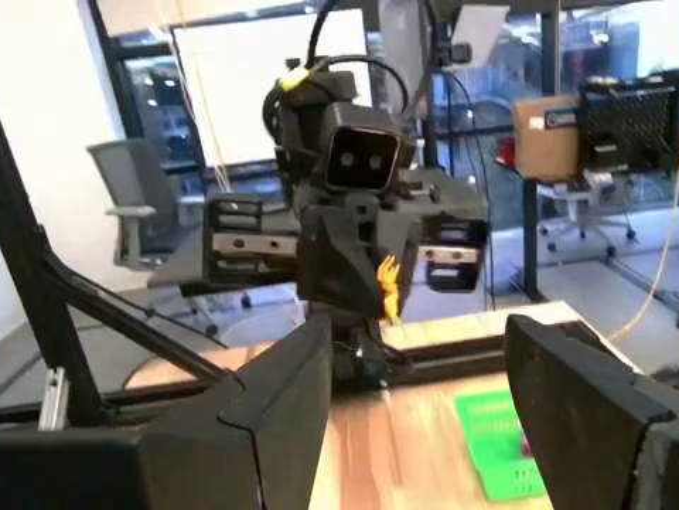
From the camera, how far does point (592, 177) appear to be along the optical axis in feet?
6.732

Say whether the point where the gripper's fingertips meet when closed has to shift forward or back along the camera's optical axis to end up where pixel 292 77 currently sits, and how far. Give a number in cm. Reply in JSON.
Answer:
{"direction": "forward", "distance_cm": 21.6}

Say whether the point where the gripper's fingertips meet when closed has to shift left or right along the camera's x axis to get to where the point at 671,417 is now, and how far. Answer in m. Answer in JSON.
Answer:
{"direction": "right", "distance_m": 0.023}

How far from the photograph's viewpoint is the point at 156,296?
129.97 inches

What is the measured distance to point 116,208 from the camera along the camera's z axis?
8.358ft

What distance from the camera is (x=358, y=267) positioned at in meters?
0.239

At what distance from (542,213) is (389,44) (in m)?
2.664

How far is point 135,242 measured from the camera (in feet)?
8.669

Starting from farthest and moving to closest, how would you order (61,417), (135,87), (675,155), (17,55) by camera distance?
1. (135,87)
2. (17,55)
3. (675,155)
4. (61,417)

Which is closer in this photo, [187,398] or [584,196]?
[187,398]

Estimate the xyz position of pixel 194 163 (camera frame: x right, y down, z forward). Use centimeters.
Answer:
(-106.5, -67.8, 350.3)

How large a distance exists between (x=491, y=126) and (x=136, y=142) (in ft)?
8.029

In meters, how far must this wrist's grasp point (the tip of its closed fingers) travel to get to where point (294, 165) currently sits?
0.260

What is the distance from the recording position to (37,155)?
3022 millimetres

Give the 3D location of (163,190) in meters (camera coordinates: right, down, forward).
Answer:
(-1.076, -0.398, 2.925)

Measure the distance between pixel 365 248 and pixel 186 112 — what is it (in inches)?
136.68

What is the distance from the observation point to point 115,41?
3.335 metres

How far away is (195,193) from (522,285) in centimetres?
243.1

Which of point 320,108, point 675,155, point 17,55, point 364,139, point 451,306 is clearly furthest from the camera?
point 17,55

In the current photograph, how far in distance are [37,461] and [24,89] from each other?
362.9cm

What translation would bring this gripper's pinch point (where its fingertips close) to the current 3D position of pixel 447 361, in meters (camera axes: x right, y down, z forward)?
(0.143, 0.142, 0.568)

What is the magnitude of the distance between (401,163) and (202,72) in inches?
122.61

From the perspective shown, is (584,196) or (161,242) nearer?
(161,242)

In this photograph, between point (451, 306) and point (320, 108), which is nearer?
point (320, 108)

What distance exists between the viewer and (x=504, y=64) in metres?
3.268

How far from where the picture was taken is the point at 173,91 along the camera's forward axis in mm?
3383

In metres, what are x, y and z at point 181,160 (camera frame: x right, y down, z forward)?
(-1.157, -0.698, 3.504)
